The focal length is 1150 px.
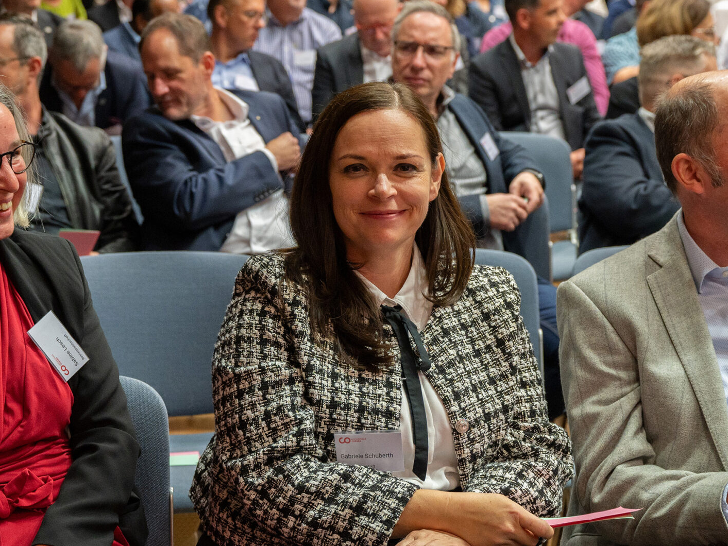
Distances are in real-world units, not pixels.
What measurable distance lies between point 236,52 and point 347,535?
13.5 feet

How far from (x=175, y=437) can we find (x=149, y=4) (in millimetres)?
4796

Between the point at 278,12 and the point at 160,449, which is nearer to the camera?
the point at 160,449

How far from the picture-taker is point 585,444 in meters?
2.05

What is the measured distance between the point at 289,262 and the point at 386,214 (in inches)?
7.6

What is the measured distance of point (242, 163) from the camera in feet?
11.9

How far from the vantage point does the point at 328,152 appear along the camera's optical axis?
6.98ft

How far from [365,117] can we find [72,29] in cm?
319

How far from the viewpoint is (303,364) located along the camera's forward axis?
196cm

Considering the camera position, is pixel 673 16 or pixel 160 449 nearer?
pixel 160 449

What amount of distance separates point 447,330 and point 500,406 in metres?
0.16

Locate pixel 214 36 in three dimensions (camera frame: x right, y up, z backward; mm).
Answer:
(-727, 1147, -5597)

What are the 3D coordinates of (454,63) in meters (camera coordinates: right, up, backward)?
(0.31, 0.73, -4.08)

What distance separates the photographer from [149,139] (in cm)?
368

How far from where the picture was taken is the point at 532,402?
2.09 m

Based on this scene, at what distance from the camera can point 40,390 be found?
1.92 metres

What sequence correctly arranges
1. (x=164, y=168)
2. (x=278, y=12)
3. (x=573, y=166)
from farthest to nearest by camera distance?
(x=278, y=12) → (x=573, y=166) → (x=164, y=168)

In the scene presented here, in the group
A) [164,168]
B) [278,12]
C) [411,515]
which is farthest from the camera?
[278,12]

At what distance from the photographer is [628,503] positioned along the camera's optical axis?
76.5 inches

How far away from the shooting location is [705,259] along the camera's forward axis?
7.02 feet

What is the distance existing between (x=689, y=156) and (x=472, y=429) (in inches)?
25.9

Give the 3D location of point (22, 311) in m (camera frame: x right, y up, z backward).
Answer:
(-0.59, -0.07, -1.95)

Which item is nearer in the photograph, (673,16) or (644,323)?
(644,323)
